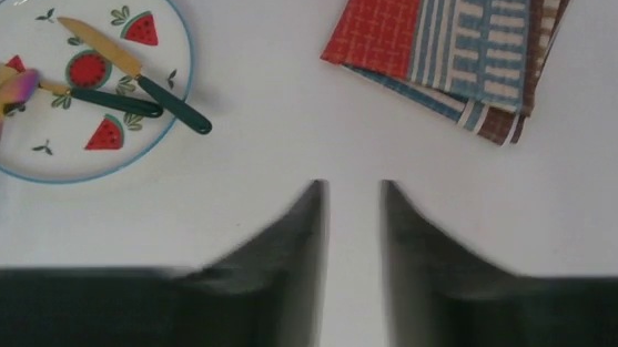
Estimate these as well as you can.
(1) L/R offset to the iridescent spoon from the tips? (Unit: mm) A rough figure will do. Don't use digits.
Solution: left by two hundred ninety-five millimetres
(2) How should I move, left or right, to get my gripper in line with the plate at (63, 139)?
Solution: left
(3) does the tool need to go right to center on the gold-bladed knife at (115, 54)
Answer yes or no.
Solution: no
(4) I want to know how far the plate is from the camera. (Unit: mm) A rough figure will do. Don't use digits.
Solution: three hundred eighty millimetres
